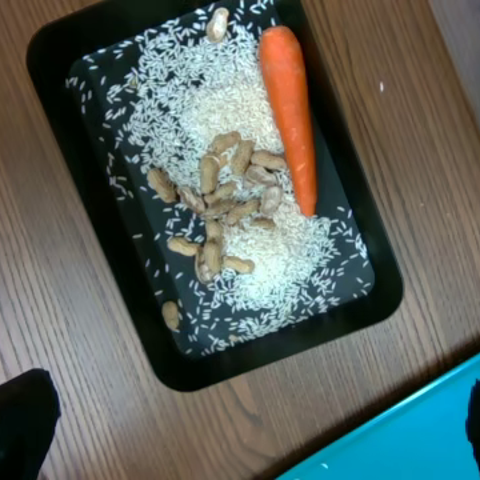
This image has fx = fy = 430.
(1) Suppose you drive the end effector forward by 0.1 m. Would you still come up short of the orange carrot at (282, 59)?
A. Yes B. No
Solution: A
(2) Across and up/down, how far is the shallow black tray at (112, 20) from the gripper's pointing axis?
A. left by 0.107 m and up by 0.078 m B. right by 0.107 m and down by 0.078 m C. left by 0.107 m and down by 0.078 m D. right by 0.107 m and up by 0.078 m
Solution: A
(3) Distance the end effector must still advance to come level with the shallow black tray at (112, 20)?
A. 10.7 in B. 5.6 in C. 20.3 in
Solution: A
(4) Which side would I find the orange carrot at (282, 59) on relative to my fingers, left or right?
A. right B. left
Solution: A
